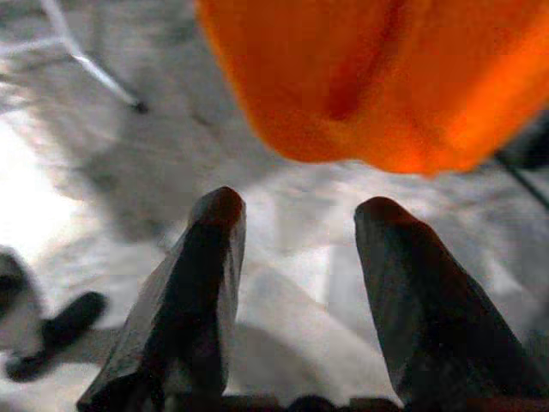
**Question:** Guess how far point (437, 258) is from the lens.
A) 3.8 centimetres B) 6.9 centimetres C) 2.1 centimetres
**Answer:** B

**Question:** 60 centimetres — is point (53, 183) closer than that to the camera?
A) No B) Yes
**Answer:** A

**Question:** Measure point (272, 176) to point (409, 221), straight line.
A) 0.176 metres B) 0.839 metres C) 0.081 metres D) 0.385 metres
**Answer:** B

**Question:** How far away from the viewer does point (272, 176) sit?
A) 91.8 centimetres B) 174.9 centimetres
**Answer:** A

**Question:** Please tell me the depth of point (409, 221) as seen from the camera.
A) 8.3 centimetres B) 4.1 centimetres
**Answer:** A

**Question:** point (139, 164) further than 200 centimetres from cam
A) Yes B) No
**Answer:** B

